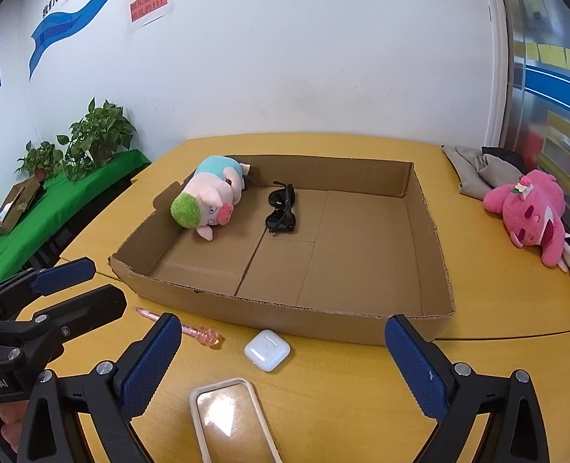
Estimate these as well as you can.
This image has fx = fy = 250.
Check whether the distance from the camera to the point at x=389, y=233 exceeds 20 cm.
Yes.
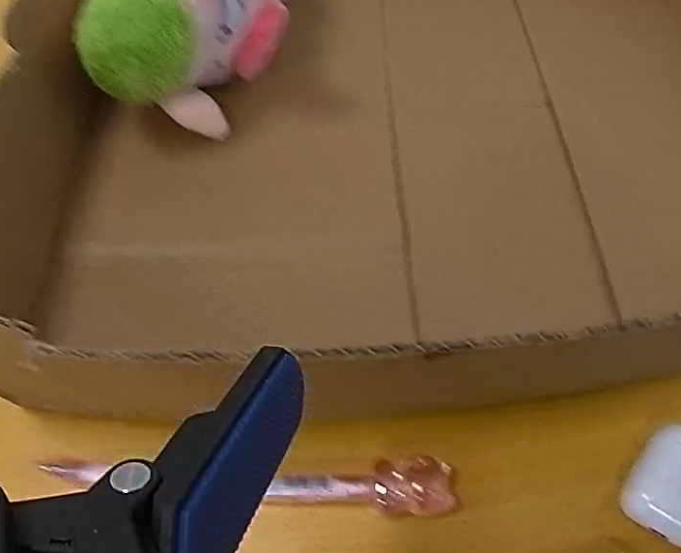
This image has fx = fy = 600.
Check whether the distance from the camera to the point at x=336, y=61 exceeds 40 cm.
No.
